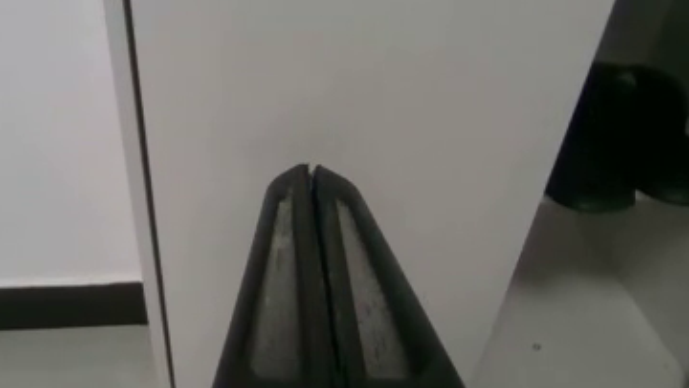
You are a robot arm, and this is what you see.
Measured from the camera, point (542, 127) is 376 mm away.
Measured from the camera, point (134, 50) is 284 mm away.
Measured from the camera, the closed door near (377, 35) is 315 mm away.
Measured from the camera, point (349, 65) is 321 mm away.
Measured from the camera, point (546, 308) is 718 mm away.
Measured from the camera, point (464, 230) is 412 mm away.
